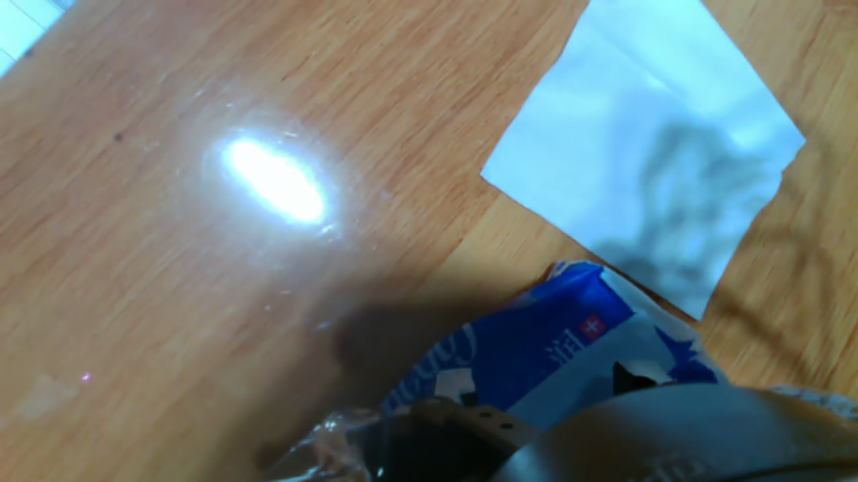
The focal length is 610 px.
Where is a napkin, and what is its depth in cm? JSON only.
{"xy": [650, 142], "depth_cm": 26.3}
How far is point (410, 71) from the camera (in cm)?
24.2
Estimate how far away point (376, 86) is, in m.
0.24
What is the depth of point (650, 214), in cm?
26.2
